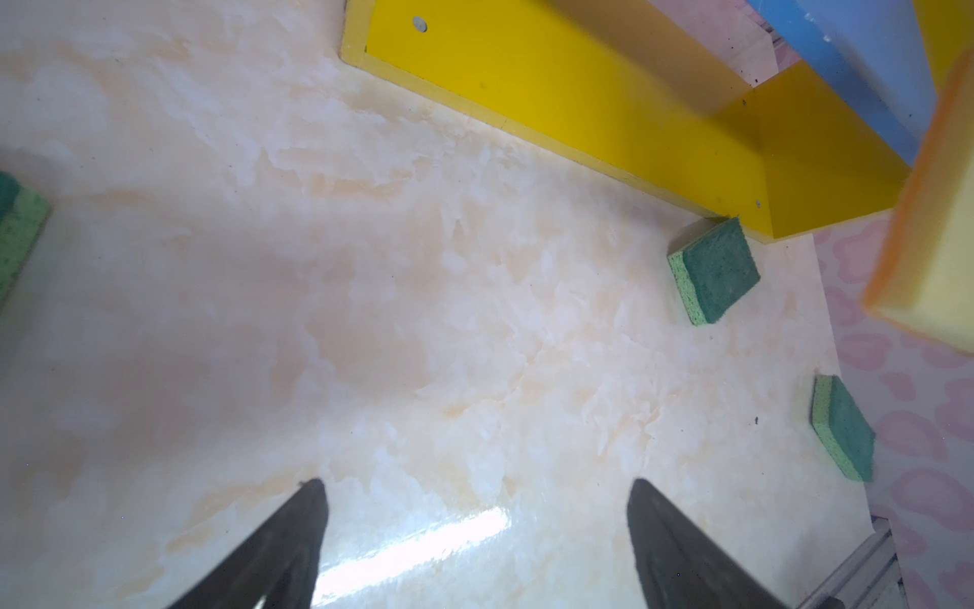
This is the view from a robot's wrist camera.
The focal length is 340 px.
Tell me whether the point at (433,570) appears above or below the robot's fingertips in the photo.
below
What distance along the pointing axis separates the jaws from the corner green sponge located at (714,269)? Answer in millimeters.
242 millimeters
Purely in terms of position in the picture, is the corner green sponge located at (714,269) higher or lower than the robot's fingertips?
higher
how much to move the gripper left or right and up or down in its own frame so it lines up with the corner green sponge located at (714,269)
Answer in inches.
right by 9.2 inches; down by 1.2 inches
